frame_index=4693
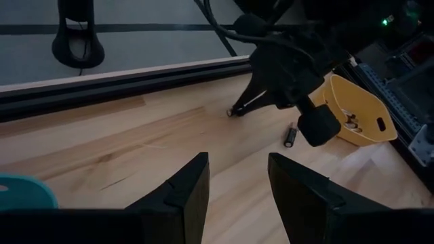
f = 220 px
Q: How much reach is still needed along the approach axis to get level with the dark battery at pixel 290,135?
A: Approximately 8.9 inches
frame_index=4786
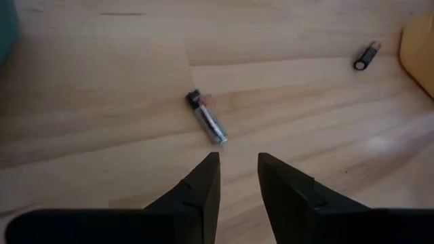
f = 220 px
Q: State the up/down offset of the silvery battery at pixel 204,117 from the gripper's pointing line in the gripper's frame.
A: 0.2 inches up
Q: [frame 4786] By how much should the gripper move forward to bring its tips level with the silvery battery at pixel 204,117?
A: Approximately 2.2 inches
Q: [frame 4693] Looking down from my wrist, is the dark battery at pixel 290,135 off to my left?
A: No
